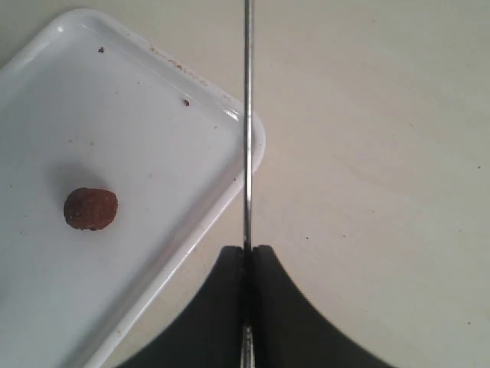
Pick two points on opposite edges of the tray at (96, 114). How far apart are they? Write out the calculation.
True size ≈ 20.5 cm
Opposite edges: (121, 24), (121, 339)
Size in the image = 339 - 24 = 315 px
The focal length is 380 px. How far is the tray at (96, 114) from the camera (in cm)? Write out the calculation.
Depth = focal length × true size / size in the image = 380 × 20.5 / 315 = 24.7 cm
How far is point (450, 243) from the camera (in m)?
0.205
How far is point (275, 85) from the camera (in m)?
0.251
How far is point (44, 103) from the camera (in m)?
0.264
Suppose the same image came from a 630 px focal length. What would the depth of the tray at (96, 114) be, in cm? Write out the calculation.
Depth = focal length × true size / size in the image = 630 × 20.5 / 315 = 41.0 cm
